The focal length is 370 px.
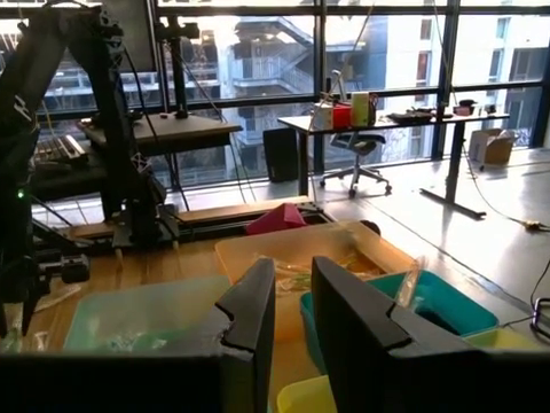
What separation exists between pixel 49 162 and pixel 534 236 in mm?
2913

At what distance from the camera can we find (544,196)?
10.697ft

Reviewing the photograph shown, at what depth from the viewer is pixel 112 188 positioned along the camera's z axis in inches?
26.72

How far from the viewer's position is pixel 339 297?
7.8 centimetres

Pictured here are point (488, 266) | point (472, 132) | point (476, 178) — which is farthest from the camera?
point (472, 132)

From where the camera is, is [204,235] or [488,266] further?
[488,266]

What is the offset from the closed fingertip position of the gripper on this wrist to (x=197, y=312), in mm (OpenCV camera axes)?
(-110, 123, 380)

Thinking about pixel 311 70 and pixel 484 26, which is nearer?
pixel 311 70

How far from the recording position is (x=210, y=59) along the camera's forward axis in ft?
11.159

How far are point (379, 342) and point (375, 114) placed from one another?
266.5cm

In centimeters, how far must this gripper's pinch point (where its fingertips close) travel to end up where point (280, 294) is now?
43.5

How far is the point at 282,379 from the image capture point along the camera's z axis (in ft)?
1.339

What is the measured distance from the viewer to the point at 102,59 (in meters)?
0.570

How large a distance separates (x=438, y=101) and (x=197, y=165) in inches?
105.46

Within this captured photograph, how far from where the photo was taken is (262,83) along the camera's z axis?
355.9 cm

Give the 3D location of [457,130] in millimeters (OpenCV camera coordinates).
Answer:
(1448, -605, 2980)

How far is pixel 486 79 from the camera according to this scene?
4.219m

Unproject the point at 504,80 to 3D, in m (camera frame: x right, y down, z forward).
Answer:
(2.621, -1.434, 4.290)

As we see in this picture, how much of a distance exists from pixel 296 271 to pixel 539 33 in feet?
16.634

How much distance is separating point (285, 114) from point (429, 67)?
1640 mm

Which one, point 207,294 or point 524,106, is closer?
point 207,294

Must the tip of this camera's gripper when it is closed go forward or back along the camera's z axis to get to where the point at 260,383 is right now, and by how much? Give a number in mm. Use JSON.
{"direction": "back", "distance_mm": 40}

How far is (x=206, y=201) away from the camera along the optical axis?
3318 millimetres

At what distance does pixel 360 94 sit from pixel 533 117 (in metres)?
3.358

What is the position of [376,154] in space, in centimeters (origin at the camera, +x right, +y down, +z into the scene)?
(108.4, -55.9, 401.9)

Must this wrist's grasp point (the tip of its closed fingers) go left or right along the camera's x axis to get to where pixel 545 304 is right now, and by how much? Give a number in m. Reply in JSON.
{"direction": "right", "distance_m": 1.334}

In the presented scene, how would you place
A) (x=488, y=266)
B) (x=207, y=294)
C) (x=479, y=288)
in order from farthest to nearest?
(x=488, y=266)
(x=479, y=288)
(x=207, y=294)
